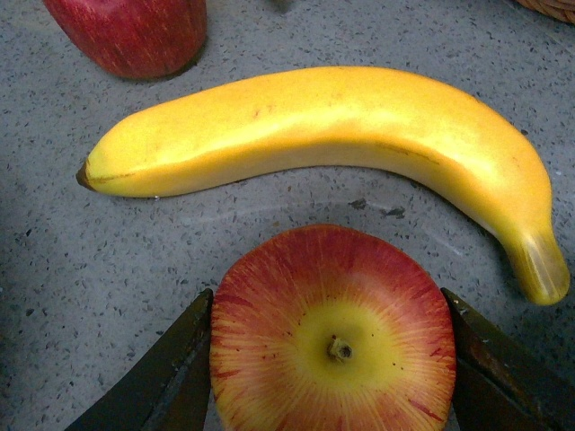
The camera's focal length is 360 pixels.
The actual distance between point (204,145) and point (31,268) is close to 94mm.
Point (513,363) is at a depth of 68mm.
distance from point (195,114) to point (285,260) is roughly 80mm
